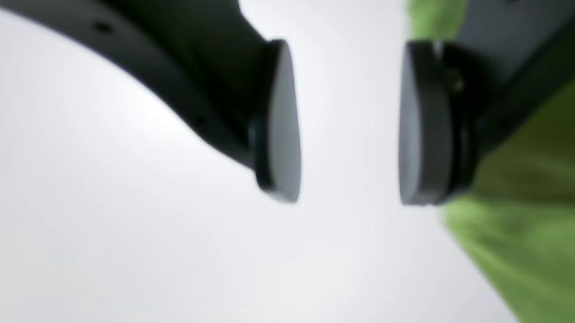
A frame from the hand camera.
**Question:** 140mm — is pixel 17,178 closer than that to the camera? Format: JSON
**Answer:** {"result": false}

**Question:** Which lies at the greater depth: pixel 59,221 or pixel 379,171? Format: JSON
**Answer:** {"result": "pixel 59,221"}

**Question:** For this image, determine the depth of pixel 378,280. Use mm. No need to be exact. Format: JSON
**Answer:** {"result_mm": 184}

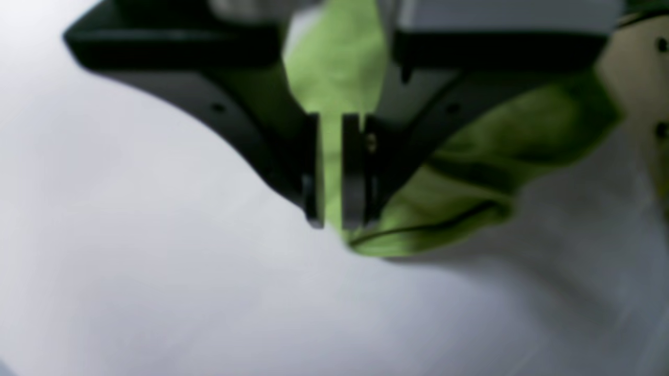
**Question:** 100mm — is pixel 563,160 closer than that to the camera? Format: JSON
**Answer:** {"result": false}

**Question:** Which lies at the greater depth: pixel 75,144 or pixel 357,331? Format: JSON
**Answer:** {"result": "pixel 357,331"}

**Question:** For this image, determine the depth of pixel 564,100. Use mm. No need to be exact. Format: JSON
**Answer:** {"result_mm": 282}

